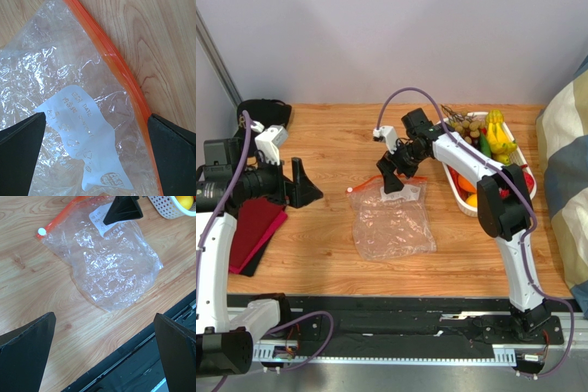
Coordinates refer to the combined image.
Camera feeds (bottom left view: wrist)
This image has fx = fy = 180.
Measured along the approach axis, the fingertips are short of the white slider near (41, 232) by 26.2 cm.
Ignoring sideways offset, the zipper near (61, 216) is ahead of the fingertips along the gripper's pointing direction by 31.3 cm.
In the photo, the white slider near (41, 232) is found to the left of the gripper.
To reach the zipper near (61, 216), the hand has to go left.
